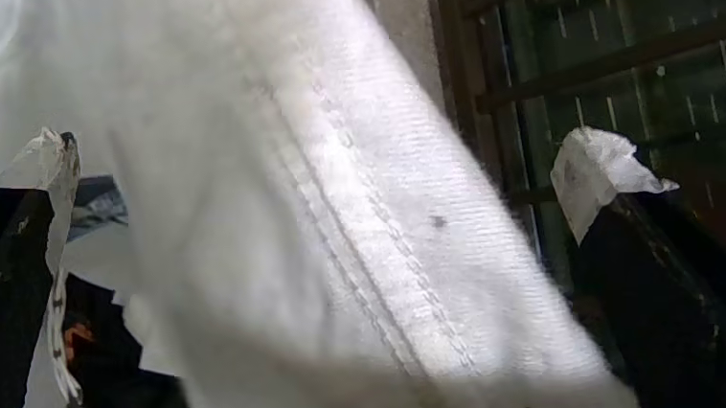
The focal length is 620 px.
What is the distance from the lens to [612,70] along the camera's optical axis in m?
0.696

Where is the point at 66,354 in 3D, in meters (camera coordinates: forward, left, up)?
(0.526, 0.264, -0.136)

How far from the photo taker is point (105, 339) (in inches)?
21.63

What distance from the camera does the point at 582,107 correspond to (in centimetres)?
73.8

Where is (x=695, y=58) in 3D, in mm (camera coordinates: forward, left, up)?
(637, -315, 140)

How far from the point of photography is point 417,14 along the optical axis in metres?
0.811

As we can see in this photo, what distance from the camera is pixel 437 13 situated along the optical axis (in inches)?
32.42

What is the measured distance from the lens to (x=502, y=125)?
2.586ft

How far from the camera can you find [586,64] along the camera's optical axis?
0.715m

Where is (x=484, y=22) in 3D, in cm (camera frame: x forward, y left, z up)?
(80.5, -15.1, 23.2)

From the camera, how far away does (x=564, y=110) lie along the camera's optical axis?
2.473 feet

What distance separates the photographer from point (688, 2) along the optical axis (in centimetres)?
63.2
